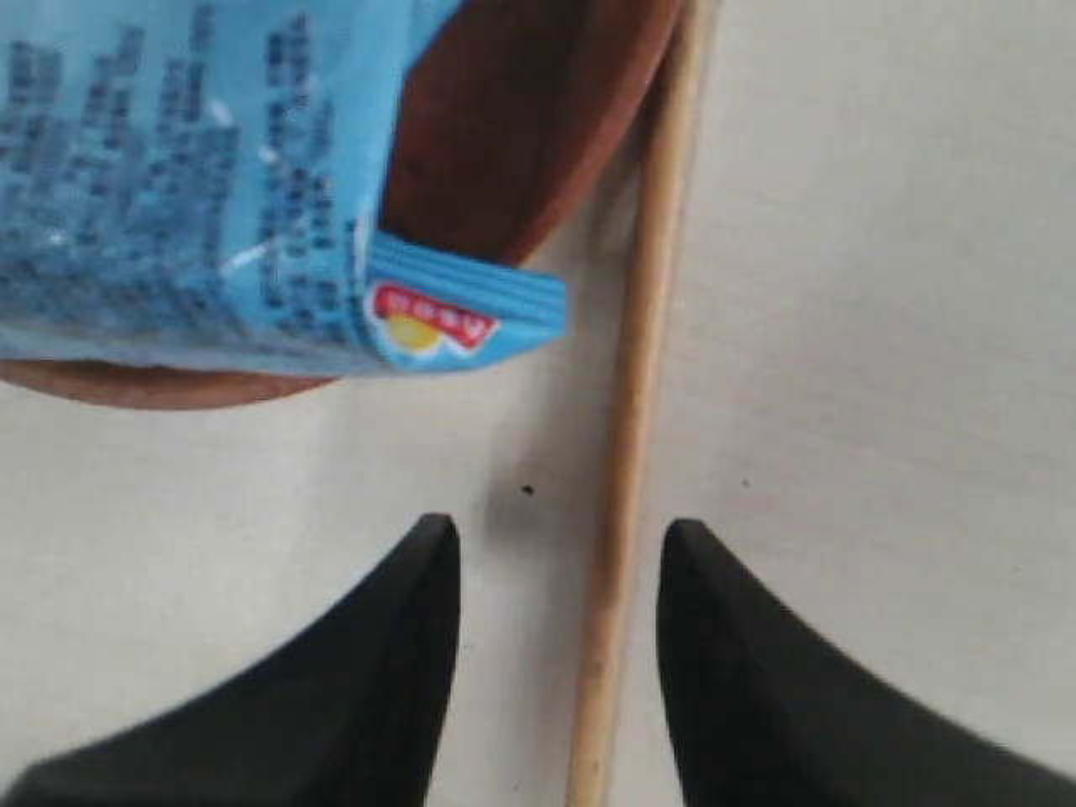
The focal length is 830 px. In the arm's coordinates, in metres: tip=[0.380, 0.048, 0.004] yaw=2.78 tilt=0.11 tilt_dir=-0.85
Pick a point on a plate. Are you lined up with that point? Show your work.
Plate: at (520, 153)
Going straight down, the gripper lands at: (555, 544)
Offset right in the image ~ -0.006 m
Offset up in the image ~ 0.062 m
Image right, in the arm's axes = (cos(yaw), sin(yaw)) = (cos(2.78), sin(2.78)) = (-0.935, 0.354)
Image up, in the arm's axes = (-sin(yaw), cos(yaw)) = (-0.354, -0.935)
Move = offset right * image right + offset up * image up = -0.006 * (-0.935, 0.354) + 0.062 * (-0.354, -0.935) = (-0.016, -0.060) m
New position = tip + move = (0.380, 0.048) + (-0.016, -0.060) = (0.364, -0.012) m
Length of the move = sqrt((-0.016)**2 + (-0.060)**2) = 0.062 m
Lined up (within 0.02 m)? 0.062 >= 0.02, so no
